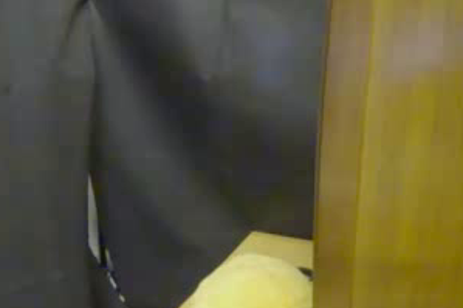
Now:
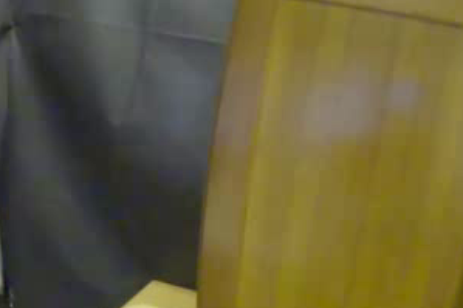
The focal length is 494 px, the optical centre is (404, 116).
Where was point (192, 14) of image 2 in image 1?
out of view
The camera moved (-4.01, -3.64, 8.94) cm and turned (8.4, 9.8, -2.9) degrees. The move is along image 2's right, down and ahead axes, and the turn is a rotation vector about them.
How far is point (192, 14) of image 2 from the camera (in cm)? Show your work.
Same point in image 1: out of view, so can't triangulate
Estimated depth: about 88.8 cm
